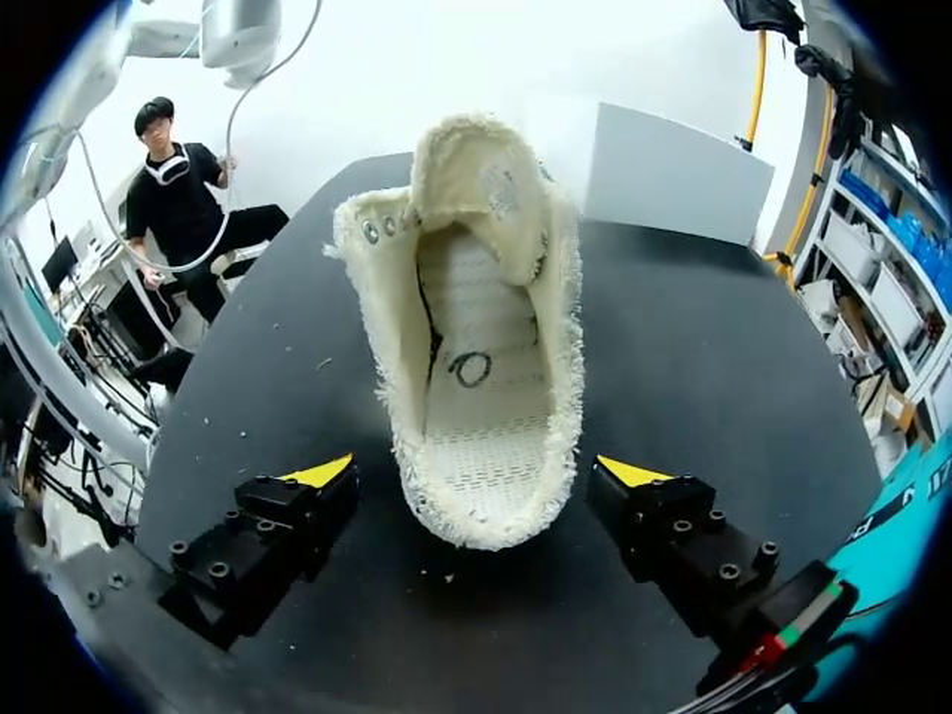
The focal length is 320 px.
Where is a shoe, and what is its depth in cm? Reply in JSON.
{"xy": [476, 342], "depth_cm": 18.4}
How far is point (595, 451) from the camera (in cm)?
14.9
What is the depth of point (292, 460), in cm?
14.5
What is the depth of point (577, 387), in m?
0.11
